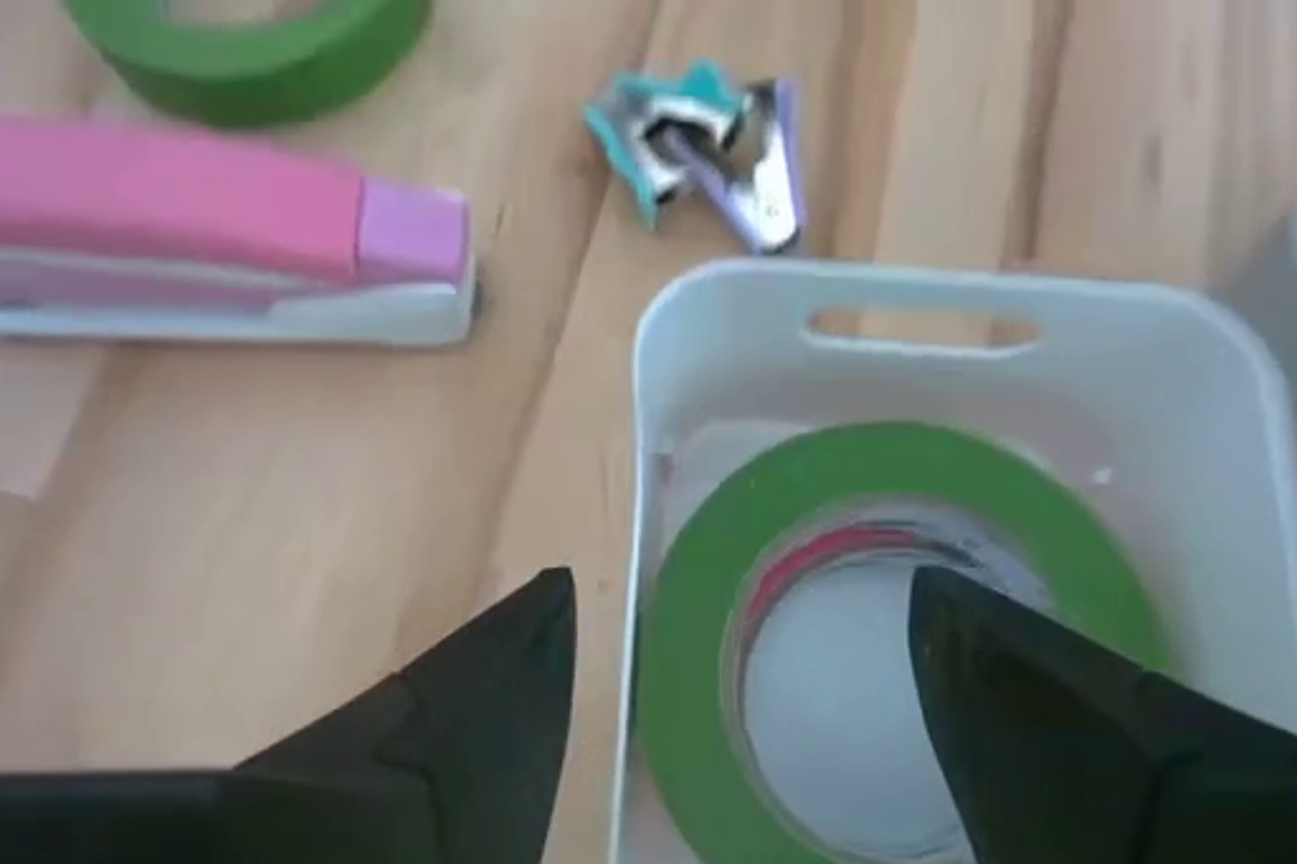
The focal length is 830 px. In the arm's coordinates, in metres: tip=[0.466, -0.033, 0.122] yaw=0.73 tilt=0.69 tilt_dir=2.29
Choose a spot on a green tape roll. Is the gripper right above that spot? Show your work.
Green tape roll: pixel (882, 644)
Where the gripper would land: (717, 658)
Gap right in the picture ≈ 0.049 m
Gap up in the picture ≈ 0.008 m
Picture right, in the arm's axes = (cos(yaw), sin(yaw)) = (cos(0.73), sin(0.73)) = (0.745, 0.667)
Picture up, in the arm's axes = (-sin(yaw), cos(yaw)) = (-0.667, 0.745)
Move = gap right × picture right + gap up × picture up = 0.049 × (0.745, 0.667) + 0.008 × (-0.667, 0.745) = (0.031, 0.039) m
Target = tip + move = (0.466, -0.033) + (0.031, 0.039) = (0.497, 0.006) m
Distance to move = √(0.031² + 0.039²) = 0.050 m
Lined up (within 0.02 m)? 0.050 ≥ 0.02, so no
